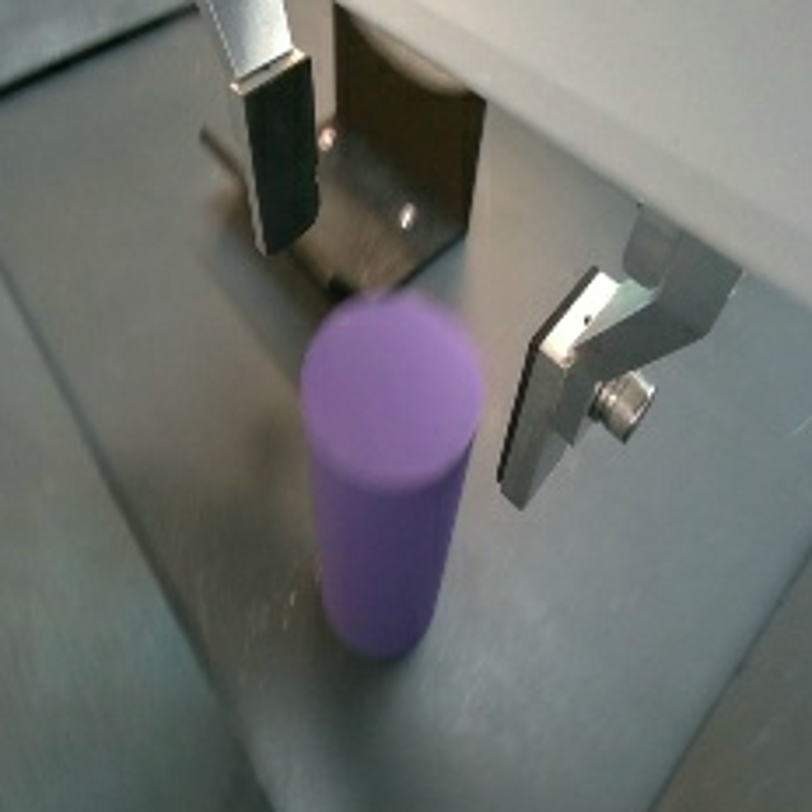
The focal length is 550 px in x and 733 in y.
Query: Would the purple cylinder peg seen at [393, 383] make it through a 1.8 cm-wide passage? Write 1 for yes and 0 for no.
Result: 0
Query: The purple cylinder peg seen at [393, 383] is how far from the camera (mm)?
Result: about 151 mm
